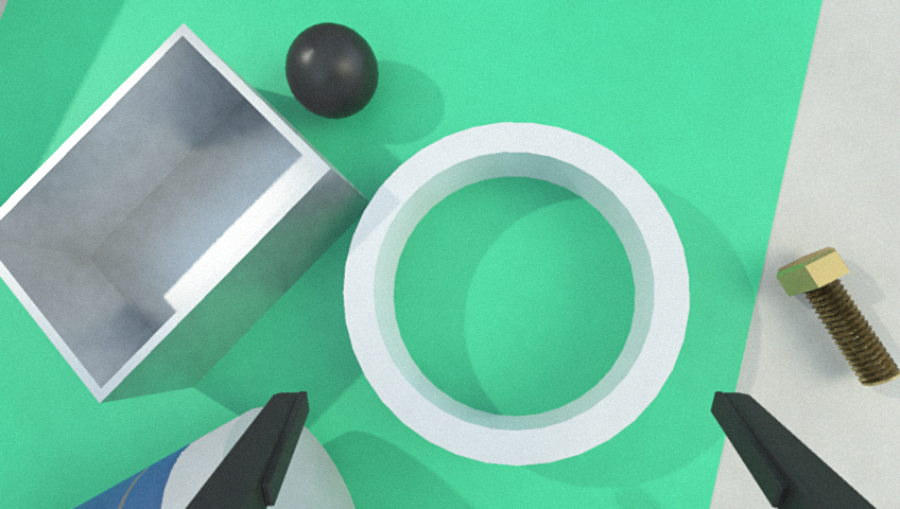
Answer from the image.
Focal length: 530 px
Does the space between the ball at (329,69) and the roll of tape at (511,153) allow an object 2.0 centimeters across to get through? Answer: yes
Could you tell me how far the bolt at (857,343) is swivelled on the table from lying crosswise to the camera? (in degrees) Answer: 63°
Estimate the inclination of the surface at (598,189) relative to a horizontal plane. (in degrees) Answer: 90°
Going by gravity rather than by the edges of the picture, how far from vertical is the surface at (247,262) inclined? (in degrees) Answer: 0°
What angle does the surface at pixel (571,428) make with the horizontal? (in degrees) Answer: 0°
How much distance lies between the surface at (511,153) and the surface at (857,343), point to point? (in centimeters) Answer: 10.7 centimeters
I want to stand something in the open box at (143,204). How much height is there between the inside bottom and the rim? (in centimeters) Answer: 3.7 centimeters
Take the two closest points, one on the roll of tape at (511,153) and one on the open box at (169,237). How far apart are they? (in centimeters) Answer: 0.8 centimeters
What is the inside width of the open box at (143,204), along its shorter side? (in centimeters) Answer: 5.8 centimeters
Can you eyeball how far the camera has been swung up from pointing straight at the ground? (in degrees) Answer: 11°
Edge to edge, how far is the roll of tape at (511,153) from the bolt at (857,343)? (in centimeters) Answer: 2.9 centimeters
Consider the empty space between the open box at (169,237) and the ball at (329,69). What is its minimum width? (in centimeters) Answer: 0.7 centimeters
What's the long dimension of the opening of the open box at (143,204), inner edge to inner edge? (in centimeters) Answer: 8.0 centimeters
